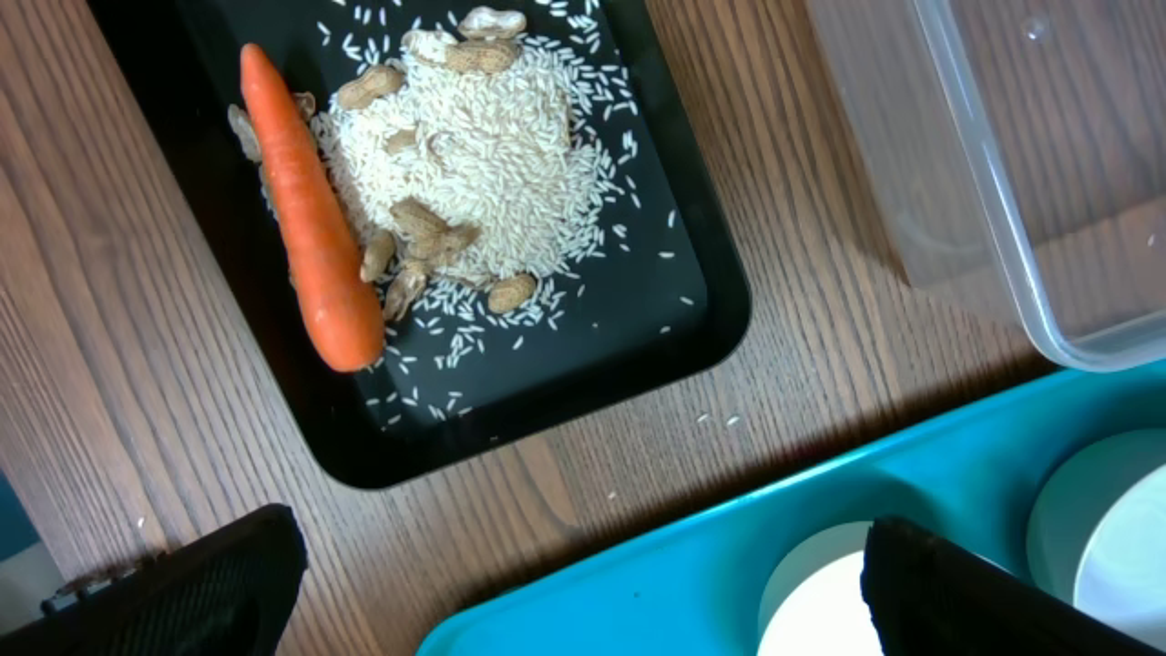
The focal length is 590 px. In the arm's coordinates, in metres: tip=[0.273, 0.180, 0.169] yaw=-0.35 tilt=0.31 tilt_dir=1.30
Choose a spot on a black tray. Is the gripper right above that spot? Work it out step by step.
Black tray: pixel (593, 363)
Spot straight below the gripper: (592, 346)
Gap right in the picture ≈ 0.001 m
Gap up in the picture ≈ -0.008 m
Picture right, in the arm's axes = (cos(yaw), sin(yaw)) = (cos(-0.35), sin(-0.35)) = (0.939, -0.343)
Picture up, in the arm's axes = (-sin(yaw), cos(yaw)) = (0.343, 0.939)
Move = gap right × picture right + gap up × picture up = 0.001 × (0.939, -0.343) + (-0.008) × (0.343, 0.939) = (-0.002, -0.008) m
Goal = tip + move = (0.273, 0.180) + (-0.002, -0.008) = (0.271, 0.172) m
Distance to move = √((-0.002)² + (-0.008)²) = 0.008 m
Lined up (within 0.02 m)? 0.008 < 0.02, so yes
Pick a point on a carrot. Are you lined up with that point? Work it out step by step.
Carrot: pixel (337, 299)
Spot straight below the gripper: (592, 346)
Gap right in the picture ≈ -0.103 m
Gap up in the picture ≈ 0.022 m
Picture right, in the arm's axes = (cos(yaw), sin(yaw)) = (cos(-0.35), sin(-0.35)) = (0.939, -0.343)
Picture up, in the arm's axes = (-sin(yaw), cos(yaw)) = (0.343, 0.939)
Move = gap right × picture right + gap up × picture up = -0.103 × (0.939, -0.343) + 0.022 × (0.343, 0.939) = (-0.089, 0.056) m
Goal = tip + move = (0.273, 0.180) + (-0.089, 0.056) = (0.184, 0.236) m
Distance to move = √((-0.089)² + 0.056²) = 0.105 m
Lined up (within 0.02 m)? 0.105 ≥ 0.02, so no
